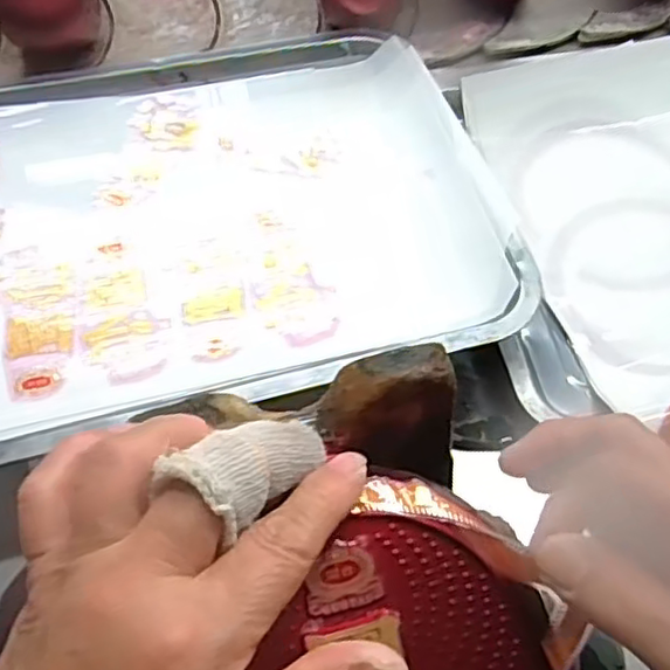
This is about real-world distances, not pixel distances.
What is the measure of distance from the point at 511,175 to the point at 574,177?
4.3cm

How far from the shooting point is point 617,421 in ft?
0.89

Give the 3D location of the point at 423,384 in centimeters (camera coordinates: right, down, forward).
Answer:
(3.3, 1.8, 27.9)

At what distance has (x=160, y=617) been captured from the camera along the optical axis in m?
0.20

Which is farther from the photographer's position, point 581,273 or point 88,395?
point 581,273

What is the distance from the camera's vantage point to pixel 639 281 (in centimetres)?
46.8

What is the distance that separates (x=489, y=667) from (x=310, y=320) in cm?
20.0

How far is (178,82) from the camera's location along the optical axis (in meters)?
0.49

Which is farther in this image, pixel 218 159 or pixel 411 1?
pixel 411 1

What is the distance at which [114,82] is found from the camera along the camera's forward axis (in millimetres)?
484

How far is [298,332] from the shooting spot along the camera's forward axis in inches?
15.46

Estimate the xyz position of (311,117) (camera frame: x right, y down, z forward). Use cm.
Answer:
(-1.4, -13.6, 47.2)

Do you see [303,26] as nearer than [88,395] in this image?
No

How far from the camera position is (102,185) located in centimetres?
44.3

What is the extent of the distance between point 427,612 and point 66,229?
0.29 m

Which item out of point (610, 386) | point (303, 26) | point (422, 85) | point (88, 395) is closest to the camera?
point (88, 395)

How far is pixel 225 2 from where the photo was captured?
56.9cm

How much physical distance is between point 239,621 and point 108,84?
38.3 centimetres

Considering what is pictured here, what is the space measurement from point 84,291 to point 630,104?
1.276ft

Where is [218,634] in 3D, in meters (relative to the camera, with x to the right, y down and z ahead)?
(-0.030, 0.077, 0.198)

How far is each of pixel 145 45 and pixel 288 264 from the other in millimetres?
235

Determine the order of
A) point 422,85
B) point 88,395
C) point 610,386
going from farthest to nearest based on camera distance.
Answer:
point 422,85
point 610,386
point 88,395

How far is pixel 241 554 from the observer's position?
21.6 centimetres
